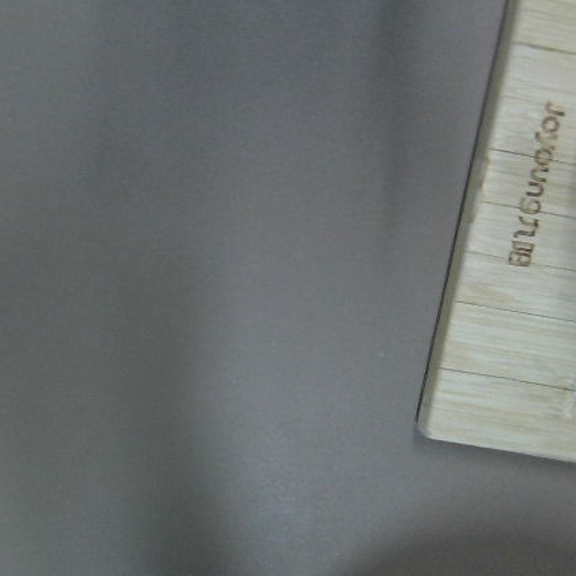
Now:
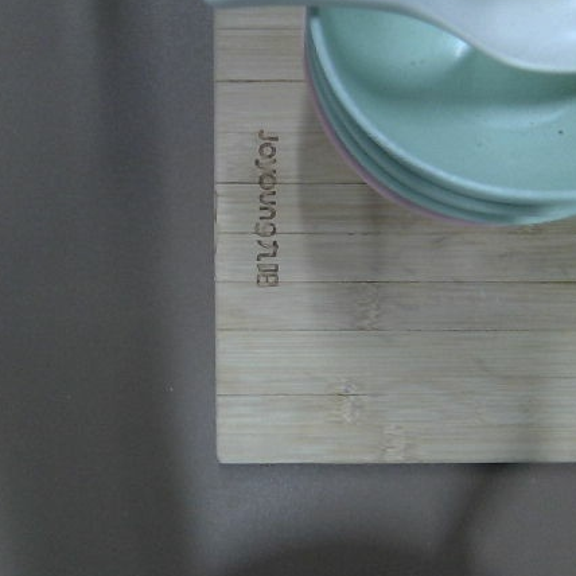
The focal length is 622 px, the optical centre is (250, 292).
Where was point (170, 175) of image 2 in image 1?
[430, 132]
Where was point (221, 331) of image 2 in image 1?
[459, 303]
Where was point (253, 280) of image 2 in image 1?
[505, 256]
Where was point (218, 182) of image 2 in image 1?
[493, 148]
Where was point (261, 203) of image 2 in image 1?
[532, 178]
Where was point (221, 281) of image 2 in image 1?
[471, 252]
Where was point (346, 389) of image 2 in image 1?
[573, 384]
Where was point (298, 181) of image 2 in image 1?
[574, 161]
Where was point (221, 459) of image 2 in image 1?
[429, 434]
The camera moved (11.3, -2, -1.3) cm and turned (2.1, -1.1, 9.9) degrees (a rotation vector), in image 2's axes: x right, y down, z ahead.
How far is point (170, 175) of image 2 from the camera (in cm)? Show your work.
Same point in image 1: (430, 132)
Lens distortion: small
Corrected for the turn = (430, 132) rotated by (-2.1, 1.1, -9.9) degrees = (413, 126)
Shift in x = 413 - 170 = 243 px
Pixels from centre = 413 - 250 = 163 px
Depth = (focal length × move right - pixels from centre × move ahead) / shift = (622 × 11.3 - 163 × (-1.3)) / 243 = (7028.6 - (-211.9)) / 243 = 7240.5 / 243 = 29.8 cm
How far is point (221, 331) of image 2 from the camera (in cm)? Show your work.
Same point in image 1: (459, 303)
Lens distortion: small
Corrected for the turn = (459, 303) rotated by (-2.1, 1.1, -9.9) degrees = (473, 288)
Shift in x = 473 - 221 = 252 px
Pixels from centre = 473 - 250 = 223 px
Depth = (focal length × move right - pixels from centre × move ahead) / shift = (622 × 11.3 - 223 × (-1.3)) / 252 = (7028.6 - (-289.9)) / 252 = 7318.5 / 252 = 29.0 cm
